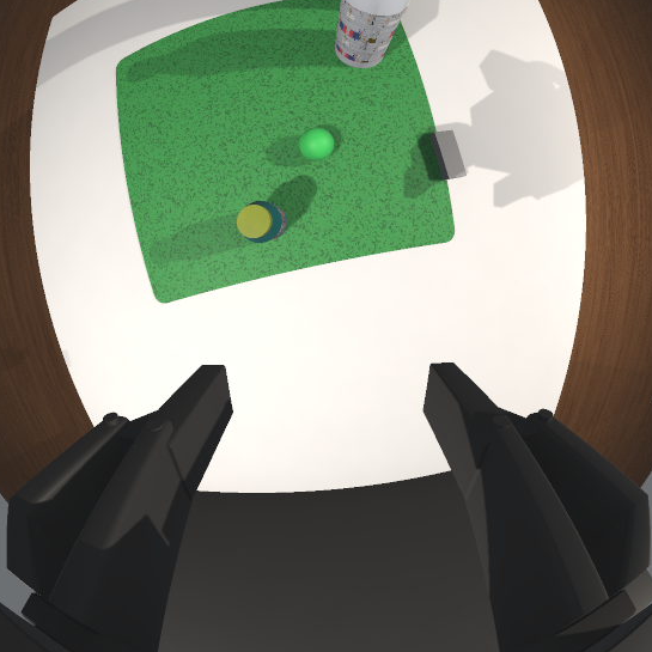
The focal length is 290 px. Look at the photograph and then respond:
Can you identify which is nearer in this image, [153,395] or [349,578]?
[349,578]

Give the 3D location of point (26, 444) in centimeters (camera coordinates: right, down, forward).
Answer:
(-226.6, 89.5, 126.9)

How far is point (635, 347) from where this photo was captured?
117.2cm

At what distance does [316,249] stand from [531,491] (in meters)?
0.336

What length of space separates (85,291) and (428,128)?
21.32 inches

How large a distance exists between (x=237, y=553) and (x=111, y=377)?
1.167ft

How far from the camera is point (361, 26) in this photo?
182 mm

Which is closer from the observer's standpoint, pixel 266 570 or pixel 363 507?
pixel 266 570

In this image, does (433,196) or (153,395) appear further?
(153,395)

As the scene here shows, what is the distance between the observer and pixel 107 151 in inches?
11.17

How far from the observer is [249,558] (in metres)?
0.352

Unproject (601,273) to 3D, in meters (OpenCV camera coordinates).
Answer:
(1.379, -0.266, 1.005)

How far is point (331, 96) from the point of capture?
0.283 meters

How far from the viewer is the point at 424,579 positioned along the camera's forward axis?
11.53 inches

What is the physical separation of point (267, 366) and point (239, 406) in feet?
0.273

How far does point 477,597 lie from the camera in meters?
0.242

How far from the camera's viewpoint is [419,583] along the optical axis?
28.9 centimetres

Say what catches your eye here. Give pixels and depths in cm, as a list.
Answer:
- block [448, 154]: 29.5 cm
- bottle [261, 221]: 24.1 cm
- ball [316, 144]: 27.1 cm
